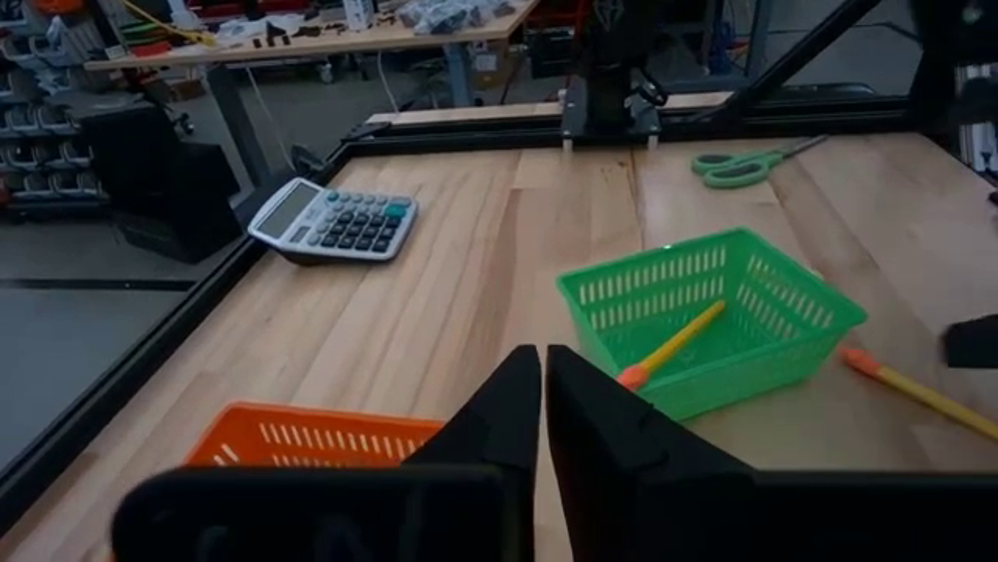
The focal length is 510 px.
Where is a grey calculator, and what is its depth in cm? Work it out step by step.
Position in the image: (331, 222)
Opposite edges: (258, 212), (405, 238)
Size in the image = sqrt((405 - 258)^2 + (238 - 212)^2) = 149 px
Physical size ≈ 15.2 cm
Depth = focal length * physical size / size in the image = 510 * 15.2 / 149 = 52.0 cm
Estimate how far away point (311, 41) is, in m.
1.921
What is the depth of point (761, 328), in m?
0.347
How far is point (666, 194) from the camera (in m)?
0.539
